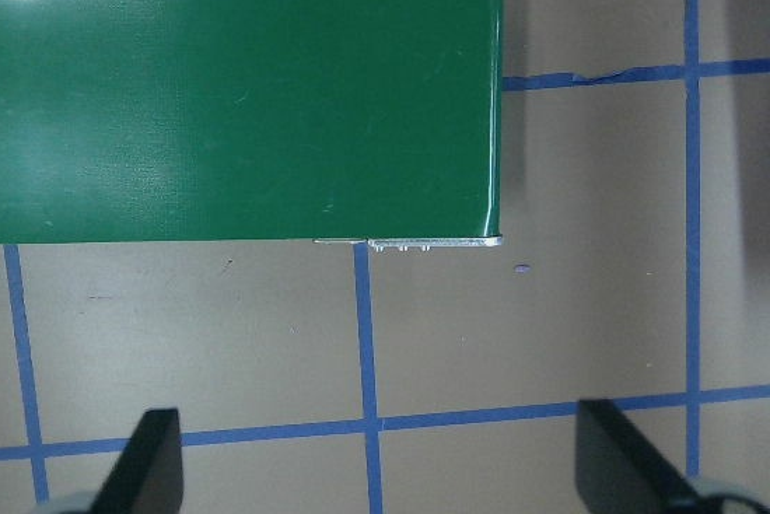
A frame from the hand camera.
[request] Tell me whether the belt is above or below the gripper axis in the wrist view, and how far. Use a full sentence.
[reply] In the wrist camera image, the vertical offset of the belt from the gripper's pointing line is 0.078 meters up.
[request] Tell me which way, left or right, the TCP should go for the belt. Use a full sentence.
[reply] To grasp the belt, the jaws have to slide left.
[request] Given the gripper's current pointing direction, how far ahead of the fingertips is the belt? Use a full sentence.
[reply] The forward distance from the fingertips along the tool axis to the belt is 0.224 meters.
